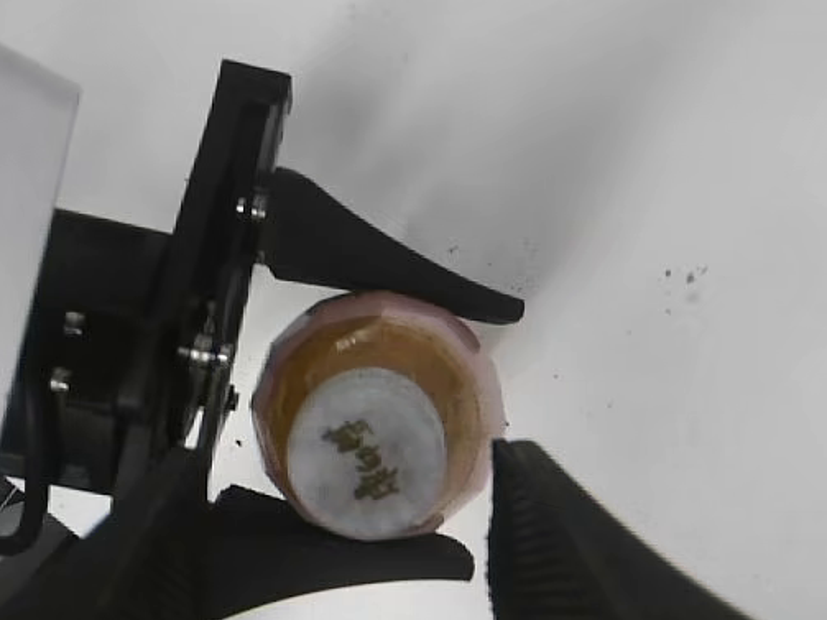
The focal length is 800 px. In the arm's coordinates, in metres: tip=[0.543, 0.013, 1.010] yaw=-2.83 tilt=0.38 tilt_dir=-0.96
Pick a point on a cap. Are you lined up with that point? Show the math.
Cap: at (369, 439)
Spot straight below the gripper: (361, 480)
Error right in the image ≈ 0.002 m
Error up in the image ≈ 0.007 m
Image right, in the arm's axes = (cos(yaw), sin(yaw)) = (cos(-2.83), sin(-2.83)) = (-0.952, -0.307)
Image up, in the arm's axes = (-sin(yaw), cos(yaw)) = (0.307, -0.952)
Move = error right × image right + error up × image up = 0.002 × (-0.952, -0.307) + 0.007 × (0.307, -0.952) = (0.000, -0.007) m
Goal = tip + move = (0.543, 0.013) + (0.000, -0.007) = (0.543, 0.006) m
Length of the move = √(0.000² + (-0.007)²) = 0.007 m
Lined up (within 0.02 m)? 0.007 < 0.02, so yes
